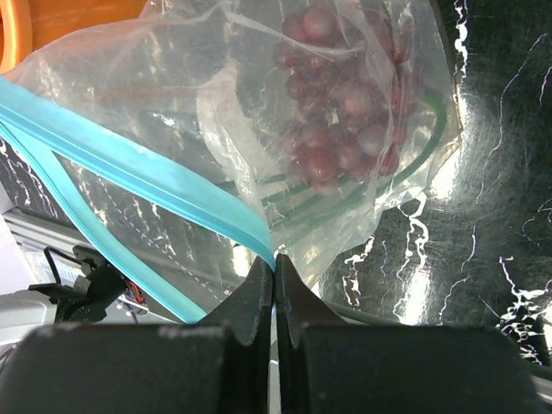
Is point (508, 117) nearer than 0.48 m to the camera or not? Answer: Yes.
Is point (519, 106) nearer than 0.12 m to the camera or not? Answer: No.
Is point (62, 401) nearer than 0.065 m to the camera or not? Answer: Yes.
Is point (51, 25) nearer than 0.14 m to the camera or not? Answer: No.
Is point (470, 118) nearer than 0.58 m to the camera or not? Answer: Yes.
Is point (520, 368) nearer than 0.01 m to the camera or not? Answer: No.
